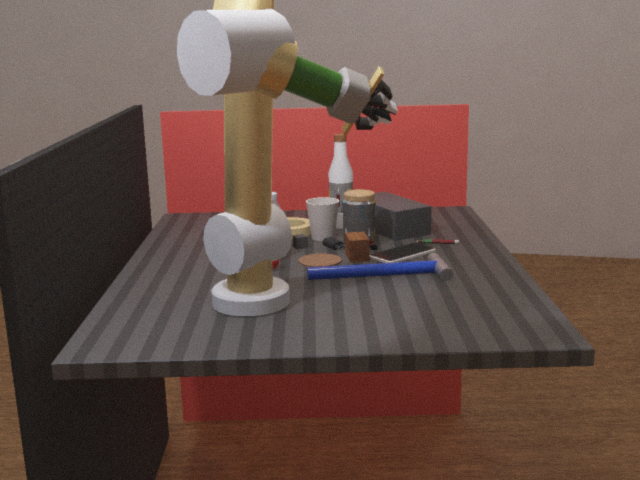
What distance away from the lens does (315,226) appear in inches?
73.33

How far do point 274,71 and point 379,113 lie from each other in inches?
7.14

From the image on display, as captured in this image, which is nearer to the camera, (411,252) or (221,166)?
(411,252)

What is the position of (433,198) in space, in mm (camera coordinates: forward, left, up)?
(2289, -328, 120)

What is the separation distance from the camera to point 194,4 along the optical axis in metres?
4.191

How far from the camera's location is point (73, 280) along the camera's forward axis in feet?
4.839

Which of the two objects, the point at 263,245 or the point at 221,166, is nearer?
the point at 263,245

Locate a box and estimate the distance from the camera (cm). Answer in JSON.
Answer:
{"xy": [401, 217], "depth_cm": 185.0}

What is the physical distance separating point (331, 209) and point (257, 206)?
49.4 centimetres

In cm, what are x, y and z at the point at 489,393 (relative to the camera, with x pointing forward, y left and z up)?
(260.6, -55.8, -50.5)

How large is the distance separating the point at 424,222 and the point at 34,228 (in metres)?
0.935

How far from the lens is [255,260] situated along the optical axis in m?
1.387

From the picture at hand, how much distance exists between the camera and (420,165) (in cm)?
226.3

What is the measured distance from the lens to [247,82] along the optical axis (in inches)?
40.63

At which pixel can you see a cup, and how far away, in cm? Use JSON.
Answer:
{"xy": [322, 217], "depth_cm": 184.8}

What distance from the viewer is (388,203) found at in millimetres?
1920

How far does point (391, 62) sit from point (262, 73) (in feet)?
10.171

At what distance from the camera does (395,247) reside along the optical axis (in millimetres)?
1804

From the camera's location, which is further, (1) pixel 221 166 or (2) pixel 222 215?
(1) pixel 221 166
